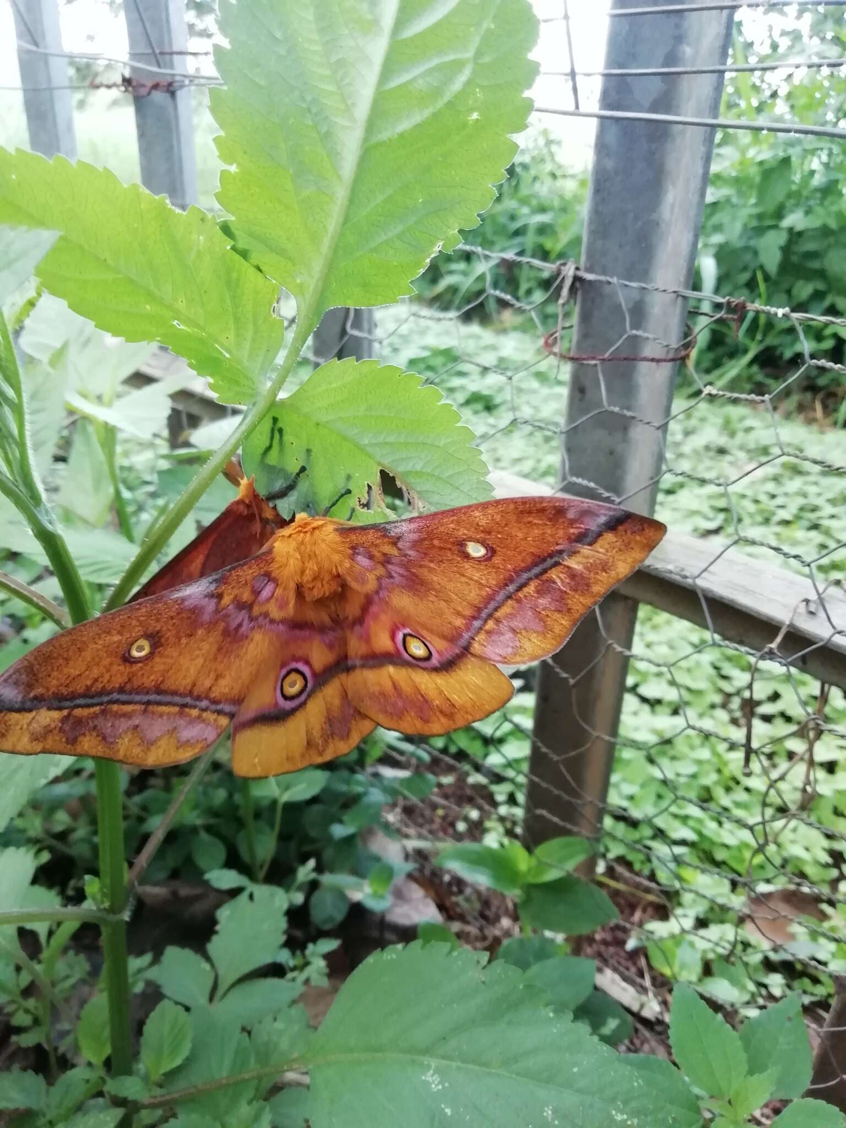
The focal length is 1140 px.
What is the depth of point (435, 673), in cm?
25.0
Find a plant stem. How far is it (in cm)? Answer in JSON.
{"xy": [114, 907], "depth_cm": 28.0}
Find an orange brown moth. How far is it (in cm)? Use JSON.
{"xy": [220, 539], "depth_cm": 26.9}
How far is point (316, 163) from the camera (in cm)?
24.0
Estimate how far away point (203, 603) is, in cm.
24.5
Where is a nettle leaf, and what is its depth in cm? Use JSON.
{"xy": [365, 440], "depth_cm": 26.8}
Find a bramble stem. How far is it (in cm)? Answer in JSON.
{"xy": [210, 469], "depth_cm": 24.6}
